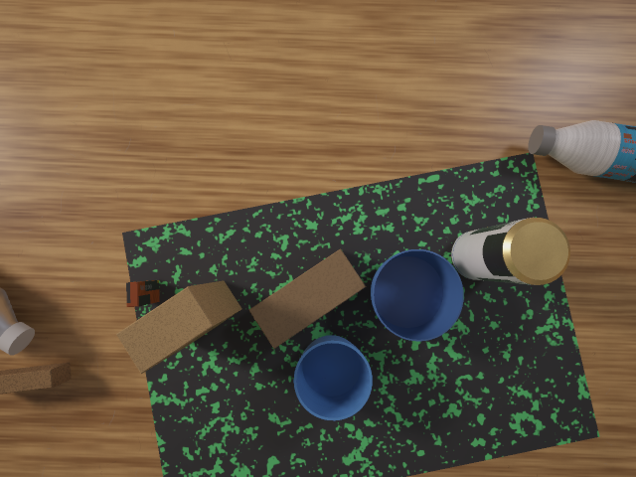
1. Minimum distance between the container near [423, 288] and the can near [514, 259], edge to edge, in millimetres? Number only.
13
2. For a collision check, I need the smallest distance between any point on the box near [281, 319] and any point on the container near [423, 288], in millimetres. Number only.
5
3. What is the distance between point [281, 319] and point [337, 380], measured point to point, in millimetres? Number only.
93
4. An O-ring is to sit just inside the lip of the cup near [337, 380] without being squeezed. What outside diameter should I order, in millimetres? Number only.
69
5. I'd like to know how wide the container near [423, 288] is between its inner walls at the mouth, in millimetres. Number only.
86
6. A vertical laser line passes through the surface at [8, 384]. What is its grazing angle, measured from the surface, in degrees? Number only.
90
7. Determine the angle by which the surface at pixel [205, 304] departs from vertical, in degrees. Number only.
1
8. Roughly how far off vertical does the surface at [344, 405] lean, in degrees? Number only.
4
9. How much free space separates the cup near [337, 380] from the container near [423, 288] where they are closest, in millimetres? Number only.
34
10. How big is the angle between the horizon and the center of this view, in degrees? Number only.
86
